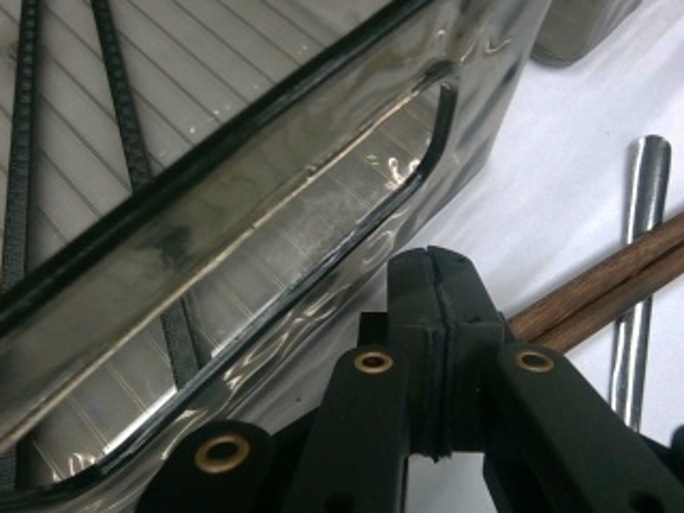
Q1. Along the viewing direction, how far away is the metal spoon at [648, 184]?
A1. about 0.124 metres

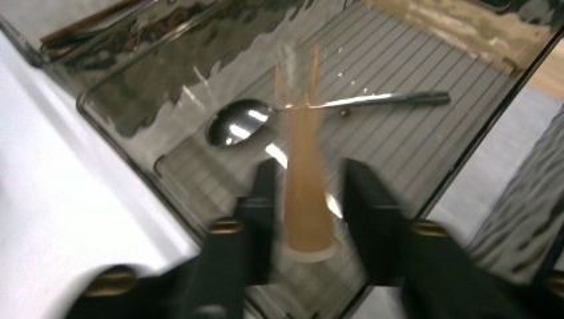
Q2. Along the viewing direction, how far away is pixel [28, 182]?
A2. about 0.209 metres

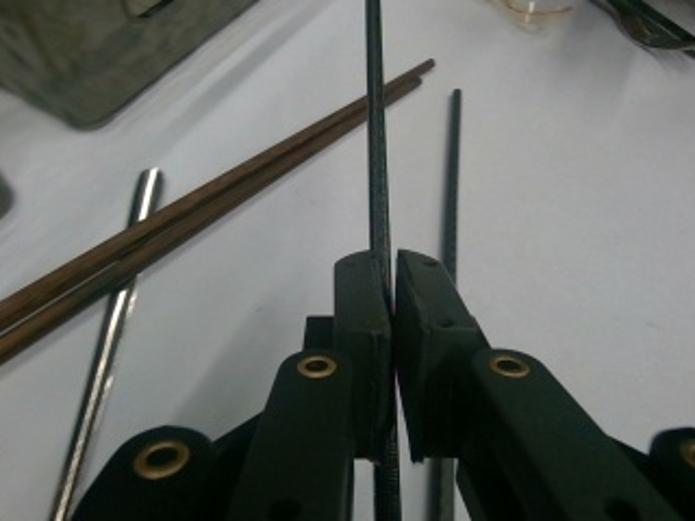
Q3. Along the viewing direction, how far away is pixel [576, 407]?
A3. about 0.063 metres

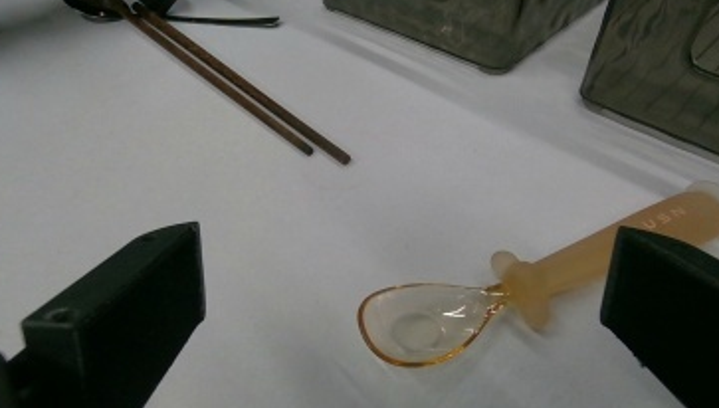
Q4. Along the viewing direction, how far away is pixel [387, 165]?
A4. about 0.189 metres

